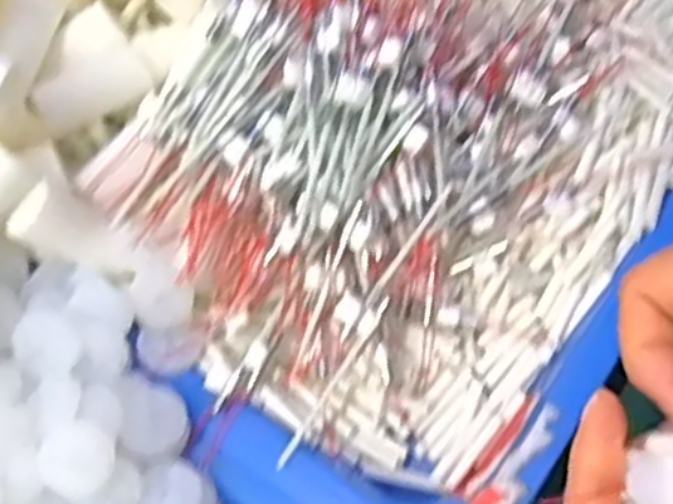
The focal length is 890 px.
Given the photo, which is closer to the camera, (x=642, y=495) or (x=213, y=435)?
(x=642, y=495)

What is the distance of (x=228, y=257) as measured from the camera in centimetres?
31.7

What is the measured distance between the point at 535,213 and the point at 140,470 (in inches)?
6.25

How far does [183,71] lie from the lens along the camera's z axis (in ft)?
1.074

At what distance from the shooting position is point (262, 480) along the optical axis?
0.991ft

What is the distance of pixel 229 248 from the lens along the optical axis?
1.037ft

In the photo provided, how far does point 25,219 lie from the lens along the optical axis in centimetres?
30.3

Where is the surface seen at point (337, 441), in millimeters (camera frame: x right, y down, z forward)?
(1, 66, 314)

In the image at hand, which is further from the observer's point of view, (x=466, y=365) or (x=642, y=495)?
(x=466, y=365)

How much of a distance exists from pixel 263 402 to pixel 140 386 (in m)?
0.041

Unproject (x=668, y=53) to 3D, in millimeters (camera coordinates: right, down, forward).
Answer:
(132, -79, 339)

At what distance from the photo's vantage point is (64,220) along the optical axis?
30.9cm

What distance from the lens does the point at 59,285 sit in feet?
1.045

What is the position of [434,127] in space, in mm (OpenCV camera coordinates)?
(34, -43, 305)

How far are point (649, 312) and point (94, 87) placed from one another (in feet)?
0.698

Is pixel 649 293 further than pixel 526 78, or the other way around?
pixel 526 78

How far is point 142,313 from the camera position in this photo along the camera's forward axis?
0.312 m

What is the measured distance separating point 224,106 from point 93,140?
59 mm

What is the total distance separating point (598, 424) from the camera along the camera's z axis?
0.769 ft

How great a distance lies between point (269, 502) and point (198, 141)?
0.122 metres

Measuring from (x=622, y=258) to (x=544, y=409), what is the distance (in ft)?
0.205
